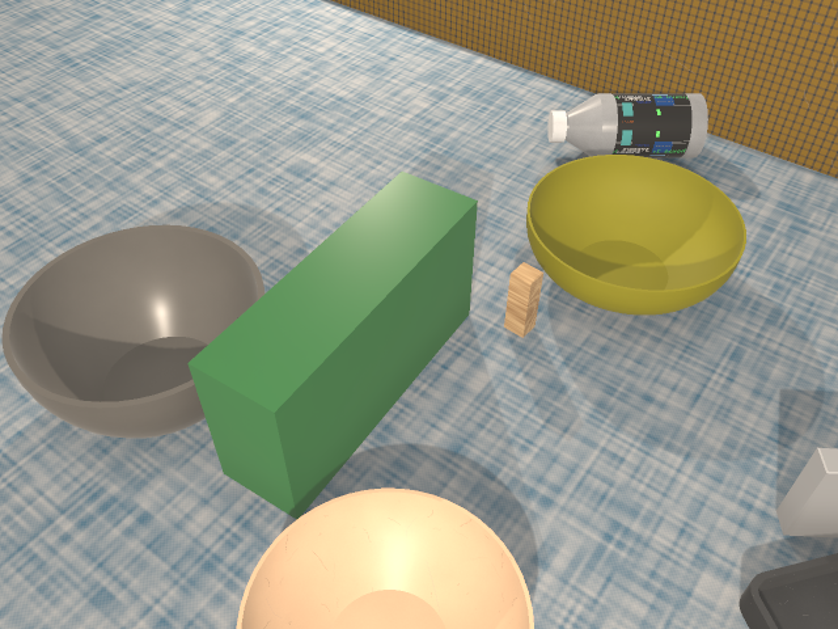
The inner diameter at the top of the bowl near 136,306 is 158 mm.
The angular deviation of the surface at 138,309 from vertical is 37 degrees.
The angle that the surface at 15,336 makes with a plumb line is 6 degrees.
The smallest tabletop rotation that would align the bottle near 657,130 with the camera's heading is 89 degrees.
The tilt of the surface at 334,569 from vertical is 49 degrees.
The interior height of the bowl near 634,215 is 58 mm.
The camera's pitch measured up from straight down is 44 degrees.
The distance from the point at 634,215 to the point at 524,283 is 176 mm.
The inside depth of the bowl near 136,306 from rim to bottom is 77 mm.
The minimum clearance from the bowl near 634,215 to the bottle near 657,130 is 63 mm.
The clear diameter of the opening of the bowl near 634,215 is 165 mm.
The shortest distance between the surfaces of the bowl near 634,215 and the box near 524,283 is 16 mm.
